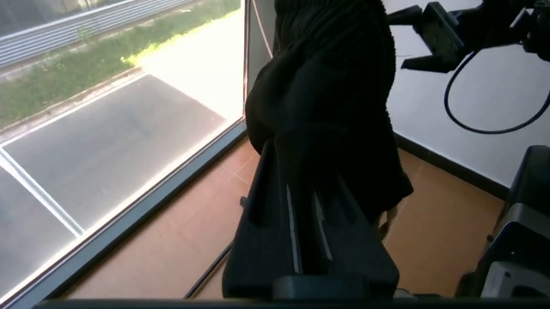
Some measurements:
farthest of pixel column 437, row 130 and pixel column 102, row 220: pixel column 437, row 130
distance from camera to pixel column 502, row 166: 1.48 m
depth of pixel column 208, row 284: 1.15 m
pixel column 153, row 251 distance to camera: 1.23 m
